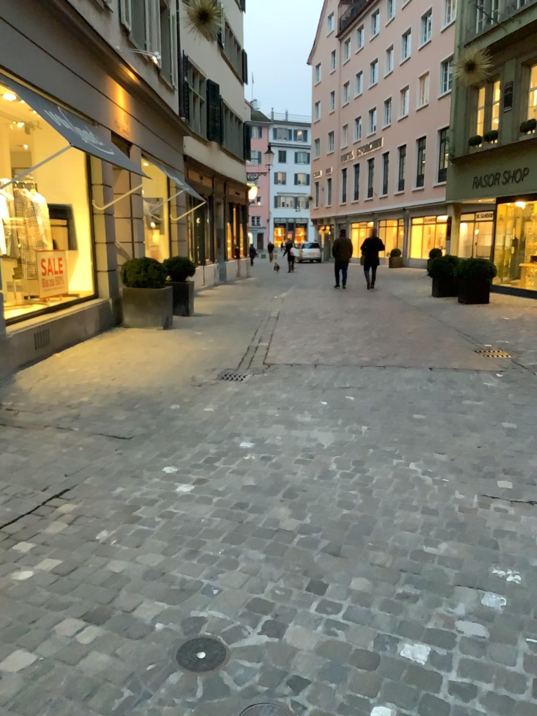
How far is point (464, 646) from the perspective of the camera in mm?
1957

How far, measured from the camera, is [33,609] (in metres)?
2.13

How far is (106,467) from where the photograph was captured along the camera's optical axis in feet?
11.5

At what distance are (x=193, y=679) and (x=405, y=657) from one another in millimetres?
675

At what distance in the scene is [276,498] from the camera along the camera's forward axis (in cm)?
305

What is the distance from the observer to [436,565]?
2438mm

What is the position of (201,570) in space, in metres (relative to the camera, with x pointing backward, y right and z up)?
(-2.38, -0.26, -0.88)

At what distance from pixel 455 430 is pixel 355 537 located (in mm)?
1774

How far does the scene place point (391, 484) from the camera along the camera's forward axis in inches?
128

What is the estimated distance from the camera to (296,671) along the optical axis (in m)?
1.83

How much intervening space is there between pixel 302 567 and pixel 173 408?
2409 millimetres

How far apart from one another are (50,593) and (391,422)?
2.72 m

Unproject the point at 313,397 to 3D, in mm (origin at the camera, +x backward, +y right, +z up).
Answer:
(-4930, 381, -390)

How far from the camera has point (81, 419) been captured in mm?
4344

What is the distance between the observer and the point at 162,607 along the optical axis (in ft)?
7.00

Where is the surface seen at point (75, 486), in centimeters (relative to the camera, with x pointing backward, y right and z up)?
(-323, -104, -74)

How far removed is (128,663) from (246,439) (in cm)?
214

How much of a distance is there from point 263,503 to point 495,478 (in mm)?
1349
